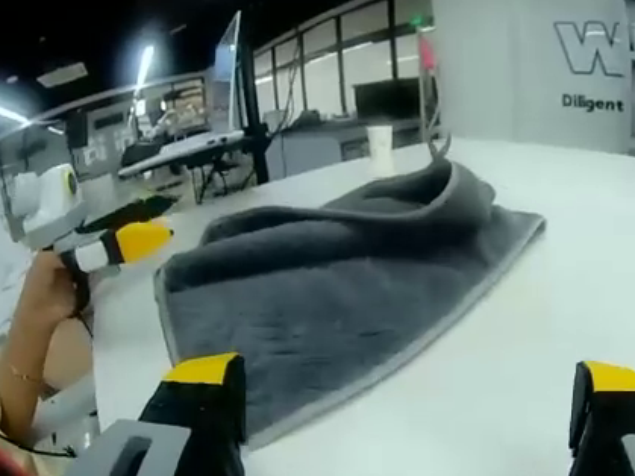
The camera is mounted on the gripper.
which one is more distant the spot at (141,120) or the spot at (629,313)
the spot at (141,120)
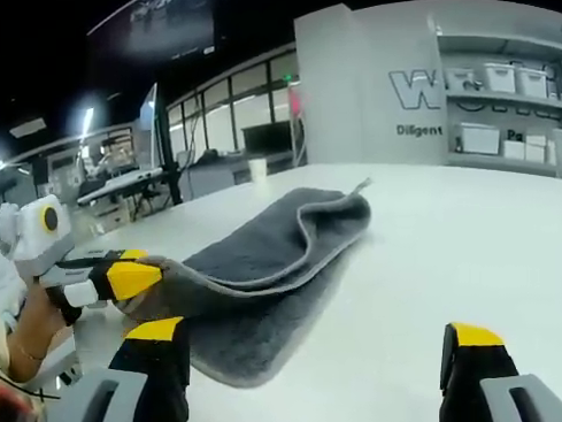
which one is more distant the spot at (470,330) or the spot at (418,116)
the spot at (418,116)
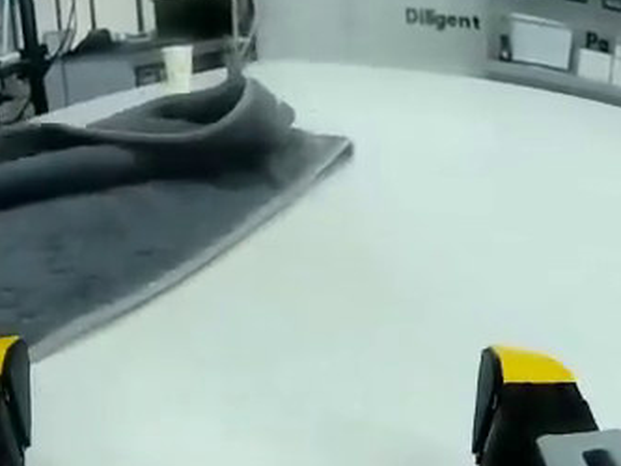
which one is more distant the spot at (40,286) or the spot at (414,446)
the spot at (40,286)
